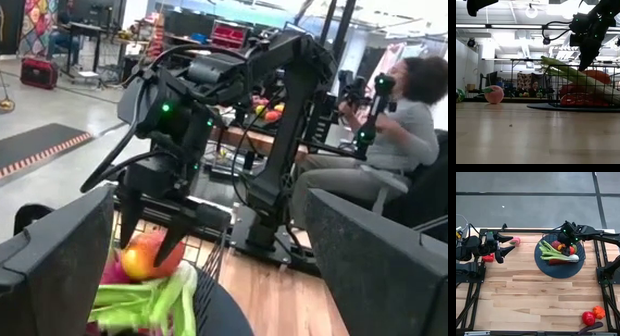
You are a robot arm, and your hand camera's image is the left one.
- In the end effector frame, what up/down move lines me up with the orange-red fruit at pixel (145, 258)? No need to be exact. Answer in a sentence.
- The up/down offset of the orange-red fruit at pixel (145, 258) from the tool axis, in the gripper's frame, is 10 in down.
- fingertips to the orange-red fruit at pixel (145, 258), forward component along the approach axis only? No need to be exact. Answer in a sentence.
- Measured along the approach axis, the fingertips are short of the orange-red fruit at pixel (145, 258) by 12 in.
